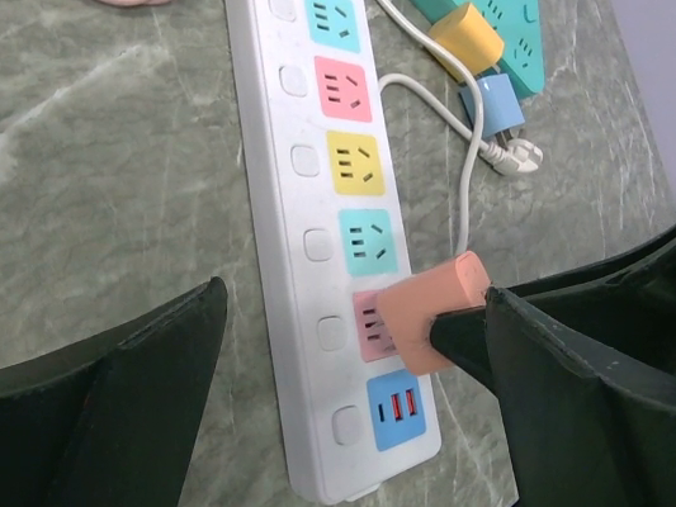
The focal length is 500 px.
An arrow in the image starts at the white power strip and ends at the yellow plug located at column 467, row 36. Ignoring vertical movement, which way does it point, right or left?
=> right
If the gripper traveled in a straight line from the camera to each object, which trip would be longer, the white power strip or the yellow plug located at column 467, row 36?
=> the yellow plug
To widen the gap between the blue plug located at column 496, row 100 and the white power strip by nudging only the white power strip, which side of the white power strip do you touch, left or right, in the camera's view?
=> right
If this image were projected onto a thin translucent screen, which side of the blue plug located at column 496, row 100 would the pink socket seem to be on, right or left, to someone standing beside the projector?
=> left
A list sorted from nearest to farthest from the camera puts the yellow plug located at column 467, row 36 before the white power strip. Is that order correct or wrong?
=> wrong
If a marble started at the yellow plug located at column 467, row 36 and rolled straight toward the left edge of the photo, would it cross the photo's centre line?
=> yes
